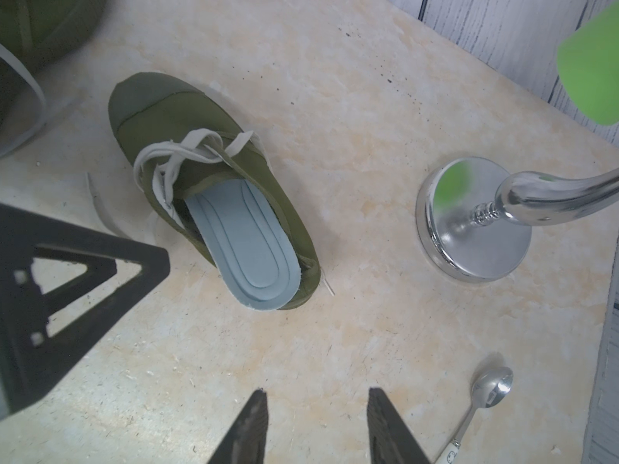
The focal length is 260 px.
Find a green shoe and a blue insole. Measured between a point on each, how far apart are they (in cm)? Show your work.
Green shoe: pixel (177, 116), depth ≈ 22.6 cm
Blue insole: pixel (246, 241), depth ≈ 21.0 cm
Offset across the image ≈ 12.0 cm
Depth offset = 22.6 − 21.0 = 1.6 cm
Total distance = √(offset across the image² + depth offset²) = √(12.0² + 1.6²) = 12.1 cm
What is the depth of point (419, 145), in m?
0.336
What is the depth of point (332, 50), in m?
0.334
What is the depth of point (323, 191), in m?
0.302
